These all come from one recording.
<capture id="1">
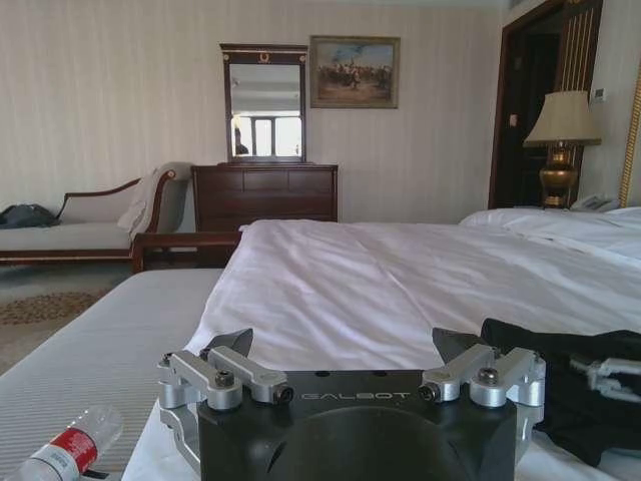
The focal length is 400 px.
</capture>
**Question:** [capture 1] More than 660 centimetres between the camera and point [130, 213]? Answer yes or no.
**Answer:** No.

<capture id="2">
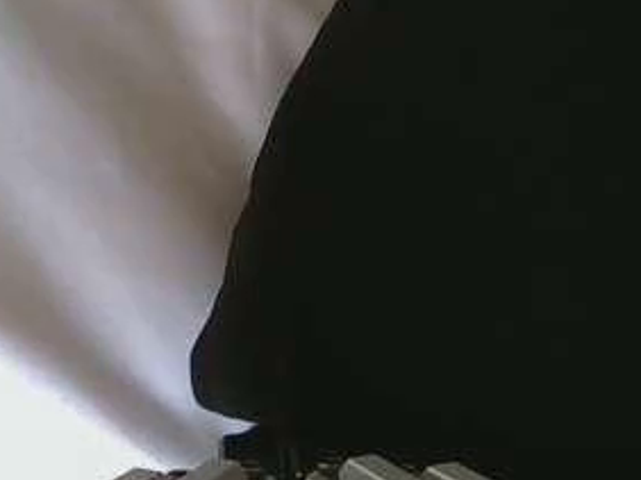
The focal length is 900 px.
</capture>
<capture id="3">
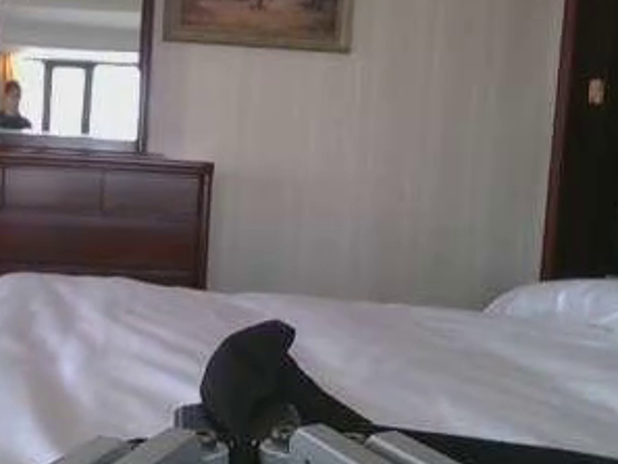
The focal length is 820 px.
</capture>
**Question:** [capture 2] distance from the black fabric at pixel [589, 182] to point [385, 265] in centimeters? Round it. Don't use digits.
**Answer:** Seven centimetres.

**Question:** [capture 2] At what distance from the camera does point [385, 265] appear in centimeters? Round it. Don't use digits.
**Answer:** Twenty-four centimetres.

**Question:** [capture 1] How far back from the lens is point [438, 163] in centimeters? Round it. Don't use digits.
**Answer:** Three hundred seventy-nine centimetres.

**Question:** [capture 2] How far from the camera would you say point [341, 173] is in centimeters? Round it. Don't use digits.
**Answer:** Twenty-five centimetres.

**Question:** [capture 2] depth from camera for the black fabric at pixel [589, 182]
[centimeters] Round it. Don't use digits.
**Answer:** Twenty-seven centimetres.

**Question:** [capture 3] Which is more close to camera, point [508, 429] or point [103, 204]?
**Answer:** Point [508, 429].

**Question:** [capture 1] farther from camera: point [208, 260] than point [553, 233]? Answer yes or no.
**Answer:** Yes.

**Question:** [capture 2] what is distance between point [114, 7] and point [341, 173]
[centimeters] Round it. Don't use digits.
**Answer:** Eight centimetres.

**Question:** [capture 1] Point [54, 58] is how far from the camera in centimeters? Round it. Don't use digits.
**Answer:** Three hundred twenty-seven centimetres.

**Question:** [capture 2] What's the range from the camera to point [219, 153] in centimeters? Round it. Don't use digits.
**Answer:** Twenty-six centimetres.

